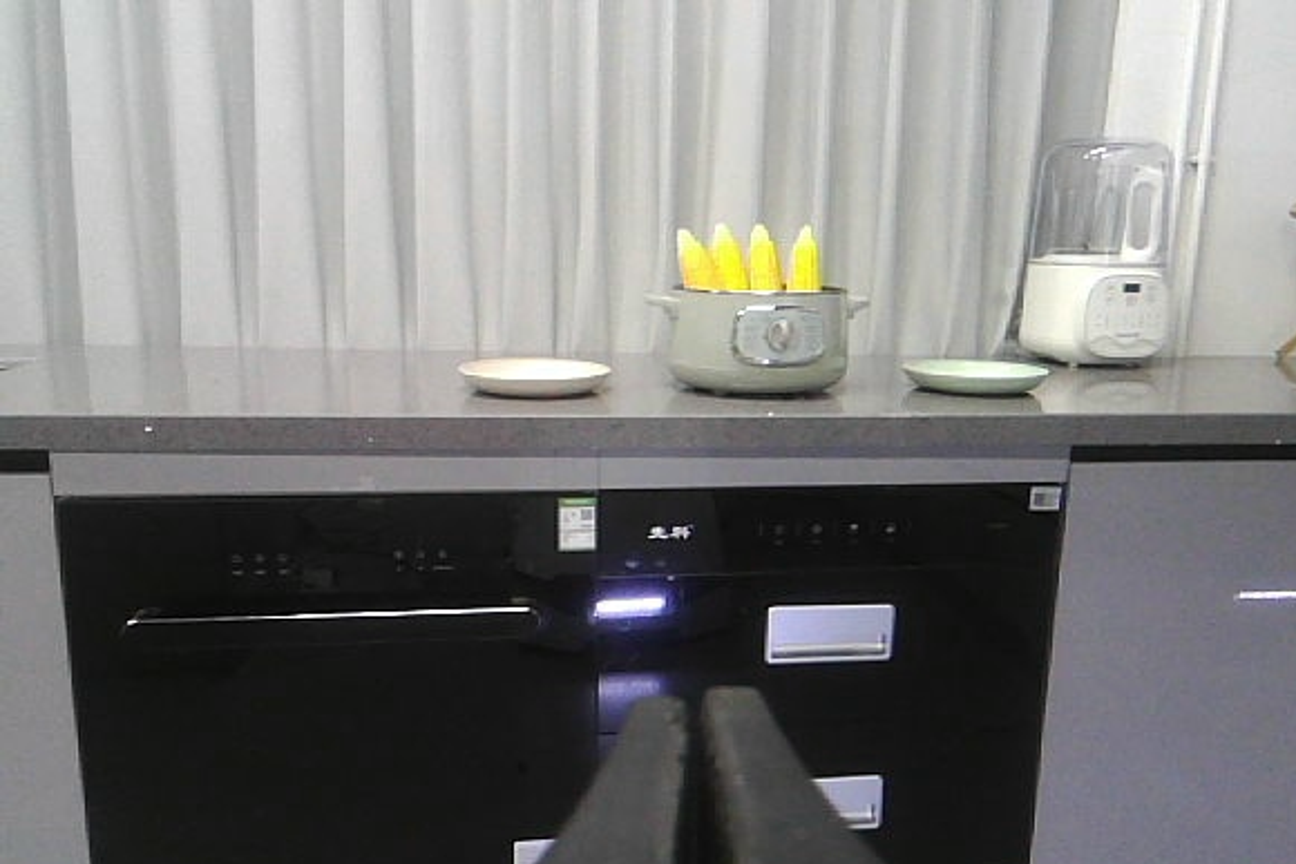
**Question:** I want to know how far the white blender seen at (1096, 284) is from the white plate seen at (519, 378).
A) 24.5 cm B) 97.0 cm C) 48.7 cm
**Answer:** B

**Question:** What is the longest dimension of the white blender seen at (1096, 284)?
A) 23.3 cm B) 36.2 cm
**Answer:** B

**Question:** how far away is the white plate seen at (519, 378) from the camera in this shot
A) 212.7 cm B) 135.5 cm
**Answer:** B

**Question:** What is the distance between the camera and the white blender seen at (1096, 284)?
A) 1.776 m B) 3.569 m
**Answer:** A

